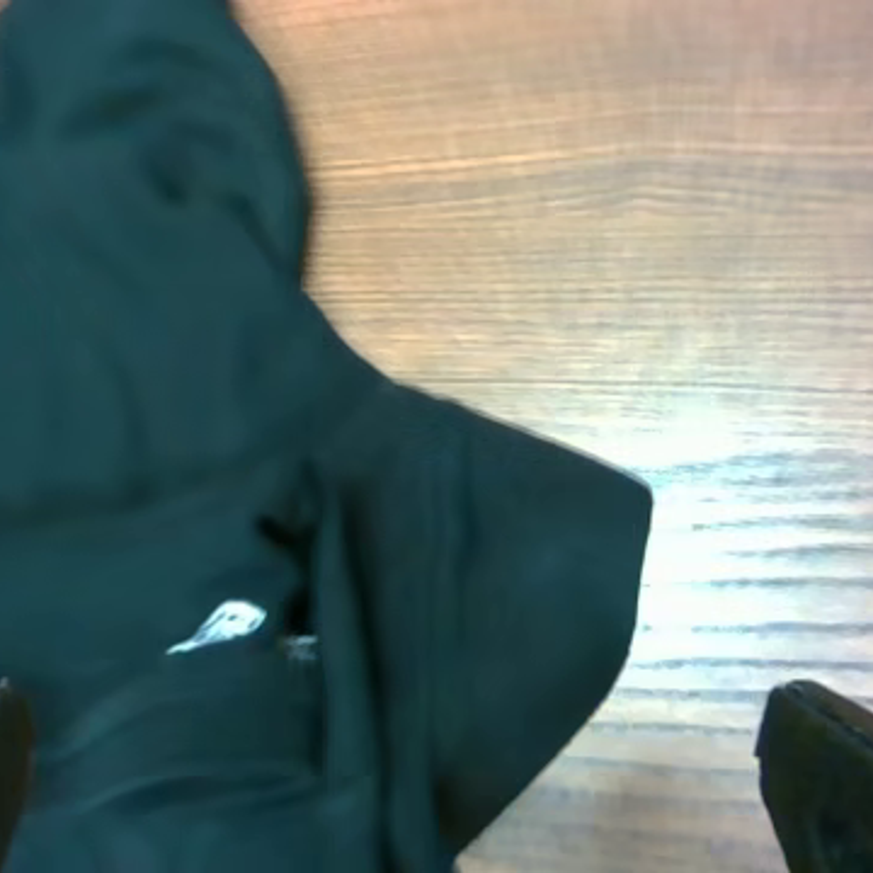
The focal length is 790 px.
> Does a 80 millimetres forward stroke of the gripper carry the fingertips past the cloth near (25, 452)?
no
> In image coordinates, is the end effector's position left of the cloth near (25, 452)?
no
